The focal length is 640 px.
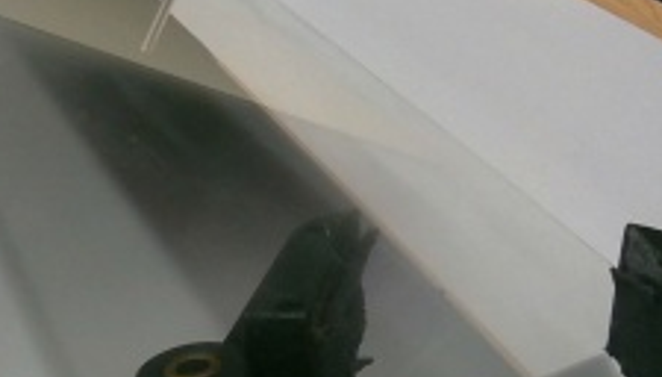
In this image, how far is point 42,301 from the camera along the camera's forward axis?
0.181 meters

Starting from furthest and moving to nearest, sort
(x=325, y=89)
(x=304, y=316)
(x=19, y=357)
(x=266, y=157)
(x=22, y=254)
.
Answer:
(x=325, y=89) → (x=266, y=157) → (x=22, y=254) → (x=19, y=357) → (x=304, y=316)

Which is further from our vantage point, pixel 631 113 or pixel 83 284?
pixel 631 113

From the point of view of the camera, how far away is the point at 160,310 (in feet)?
0.586

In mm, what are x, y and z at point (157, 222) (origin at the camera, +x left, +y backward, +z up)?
(52, -206, -11)

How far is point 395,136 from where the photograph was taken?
0.243m

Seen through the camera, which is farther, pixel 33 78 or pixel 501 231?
pixel 33 78

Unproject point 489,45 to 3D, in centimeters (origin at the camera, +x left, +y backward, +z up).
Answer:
(-7.5, -29.9, 6.7)

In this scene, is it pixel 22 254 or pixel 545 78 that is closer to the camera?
pixel 22 254

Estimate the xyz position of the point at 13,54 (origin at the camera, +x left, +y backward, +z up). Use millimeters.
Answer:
(125, -280, 52)

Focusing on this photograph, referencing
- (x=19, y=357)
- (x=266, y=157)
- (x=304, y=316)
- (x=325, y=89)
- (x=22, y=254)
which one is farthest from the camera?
(x=325, y=89)

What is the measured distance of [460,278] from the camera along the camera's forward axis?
18.8 cm

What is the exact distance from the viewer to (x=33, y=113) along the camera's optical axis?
0.249m

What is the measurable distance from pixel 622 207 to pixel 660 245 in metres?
0.135

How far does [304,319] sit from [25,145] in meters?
0.191

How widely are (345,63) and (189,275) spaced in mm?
131

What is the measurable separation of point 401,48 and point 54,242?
0.549 ft

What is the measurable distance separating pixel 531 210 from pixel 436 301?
2.13 inches

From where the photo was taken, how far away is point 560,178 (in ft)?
0.736

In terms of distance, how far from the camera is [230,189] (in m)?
0.218

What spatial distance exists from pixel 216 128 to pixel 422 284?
10.2 cm

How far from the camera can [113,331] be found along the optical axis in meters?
0.174

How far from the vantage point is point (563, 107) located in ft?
0.853
